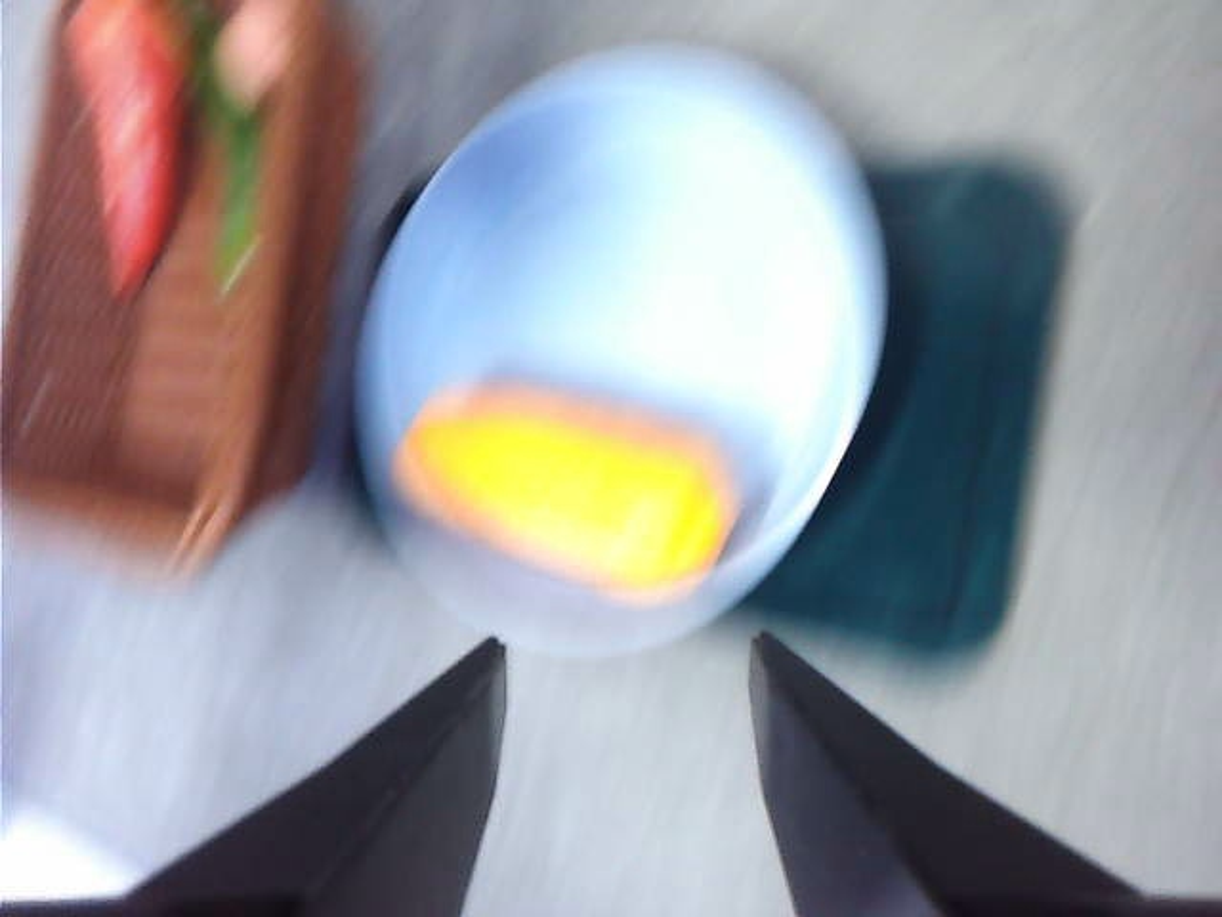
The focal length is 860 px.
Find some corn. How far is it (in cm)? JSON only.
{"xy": [568, 488], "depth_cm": 27.4}
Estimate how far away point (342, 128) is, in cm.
37.3
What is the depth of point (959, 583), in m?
0.254
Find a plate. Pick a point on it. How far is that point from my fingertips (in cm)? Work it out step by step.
Where the fingertips would meet: at (633, 662), depth ≈ 12.3 cm
Plate: at (650, 230), depth ≈ 31.5 cm
Forward = object depth − fingertip depth = 31.5 − 12.3 = 19.2 cm
Right of the fingertips ≈ 0.8 cm
Down from the fingertips ≈ -11.2 cm
Distance = √(forward² + right² + down²) = √(19.2² + 0.8² + (-11.2)²) = 22.2 cm
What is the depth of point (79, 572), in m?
0.485
